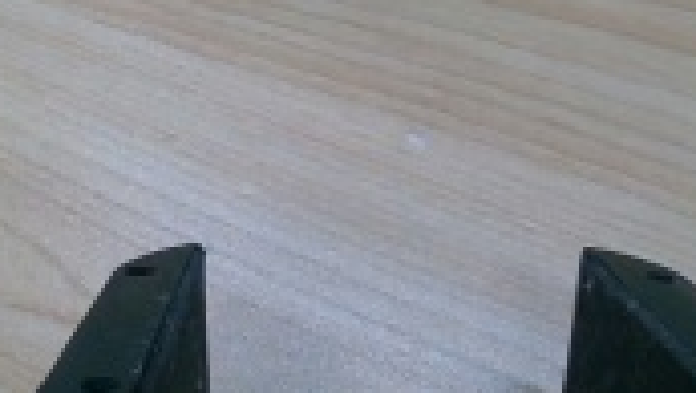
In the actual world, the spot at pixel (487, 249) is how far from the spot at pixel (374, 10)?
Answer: 5.1 cm
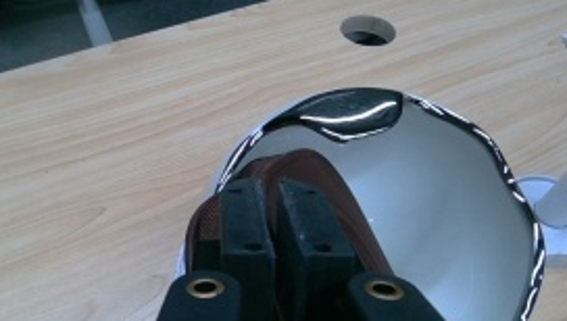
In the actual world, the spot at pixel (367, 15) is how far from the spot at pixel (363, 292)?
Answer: 41.8 cm
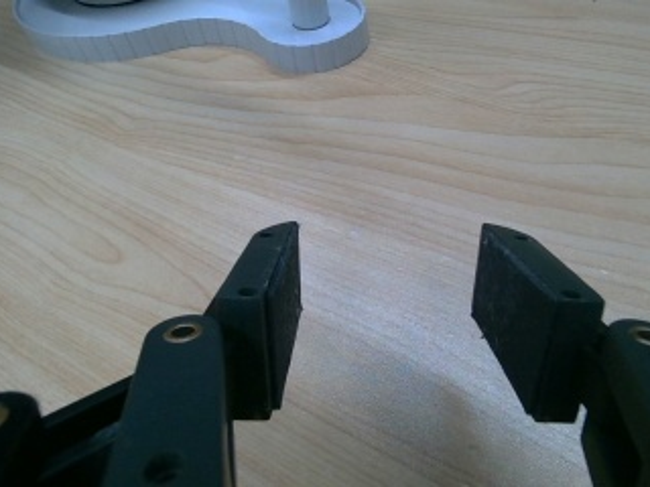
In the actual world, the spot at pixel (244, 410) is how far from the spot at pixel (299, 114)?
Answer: 15.6 cm
